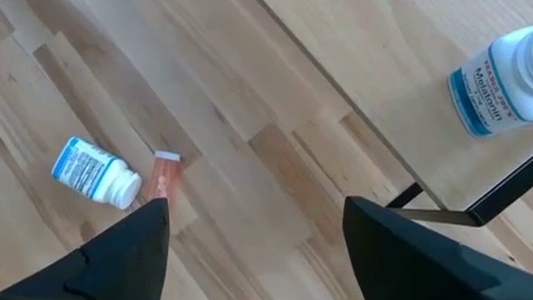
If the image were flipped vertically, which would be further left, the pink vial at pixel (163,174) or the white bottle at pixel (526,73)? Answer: the pink vial
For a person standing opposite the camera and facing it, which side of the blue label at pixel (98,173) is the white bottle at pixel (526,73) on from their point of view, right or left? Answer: left
